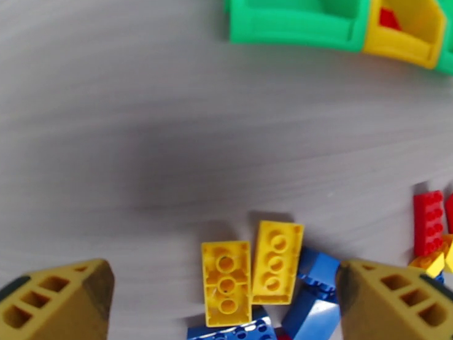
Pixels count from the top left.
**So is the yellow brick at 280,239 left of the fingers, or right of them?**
right

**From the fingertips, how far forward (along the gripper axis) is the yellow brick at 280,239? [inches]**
about 2.7 inches

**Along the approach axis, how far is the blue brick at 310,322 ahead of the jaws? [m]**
about 0.013 meters

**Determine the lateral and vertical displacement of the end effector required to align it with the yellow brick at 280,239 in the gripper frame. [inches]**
right 1.7 inches, down 2.0 inches

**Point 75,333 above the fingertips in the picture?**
no

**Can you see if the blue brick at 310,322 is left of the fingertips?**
no

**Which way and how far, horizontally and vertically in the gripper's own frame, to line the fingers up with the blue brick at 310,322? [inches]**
right 2.5 inches, down 3.5 inches

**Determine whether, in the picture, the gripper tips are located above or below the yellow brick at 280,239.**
below

